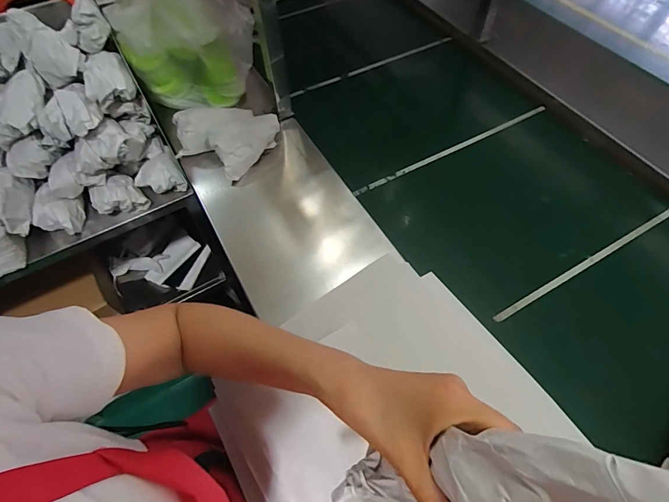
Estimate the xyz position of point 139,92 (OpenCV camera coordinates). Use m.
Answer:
(-0.343, -0.279, 0.658)

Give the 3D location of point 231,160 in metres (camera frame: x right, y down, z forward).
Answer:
(-0.179, -0.156, 0.652)

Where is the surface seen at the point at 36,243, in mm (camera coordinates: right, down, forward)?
(-511, -14, 644)

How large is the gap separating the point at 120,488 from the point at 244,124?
56.2 centimetres

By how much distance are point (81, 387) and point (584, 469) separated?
30.3 centimetres

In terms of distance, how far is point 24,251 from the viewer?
2.061 ft

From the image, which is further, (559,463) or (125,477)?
(125,477)

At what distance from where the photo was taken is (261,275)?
3.579ft

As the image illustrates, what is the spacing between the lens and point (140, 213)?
695mm

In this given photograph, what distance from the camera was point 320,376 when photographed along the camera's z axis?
28.4cm

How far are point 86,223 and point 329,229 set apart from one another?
68.7cm

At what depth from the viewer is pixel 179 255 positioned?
1.005 m

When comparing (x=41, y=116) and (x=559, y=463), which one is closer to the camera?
(x=559, y=463)

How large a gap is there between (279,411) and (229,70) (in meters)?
0.664

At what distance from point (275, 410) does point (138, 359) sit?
0.498ft

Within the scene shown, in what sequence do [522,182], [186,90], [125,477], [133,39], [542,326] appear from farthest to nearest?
[522,182]
[186,90]
[133,39]
[542,326]
[125,477]

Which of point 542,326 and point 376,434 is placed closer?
point 376,434

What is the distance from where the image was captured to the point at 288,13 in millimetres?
1004

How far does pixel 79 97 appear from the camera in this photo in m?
0.615

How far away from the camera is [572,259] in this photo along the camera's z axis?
1.985 feet

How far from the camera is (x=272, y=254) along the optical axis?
1068mm

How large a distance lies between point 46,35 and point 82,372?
661 millimetres

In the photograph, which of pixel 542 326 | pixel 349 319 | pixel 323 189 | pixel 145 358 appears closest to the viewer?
pixel 145 358
